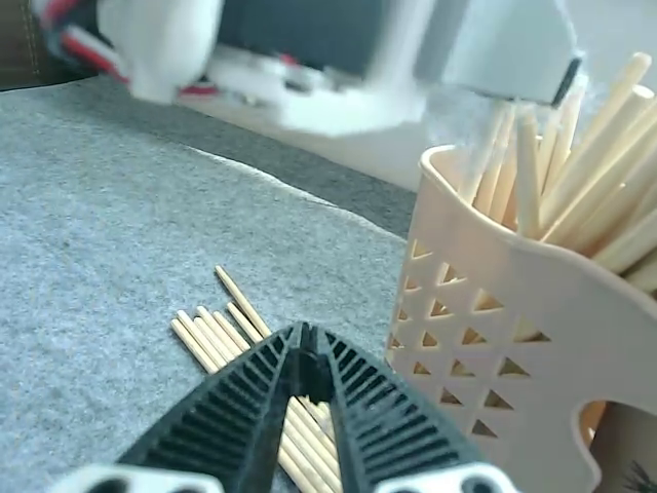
Estimate the camera's range to the basket at (492, 307).
Depth: 14.8 centimetres.
I want to know how far the spot at (201, 460) is from the basket at (492, 307).
It's about 10.1 centimetres.
What's the range from the camera to the spot at (623, 156)?
Approximately 11.5 centimetres.
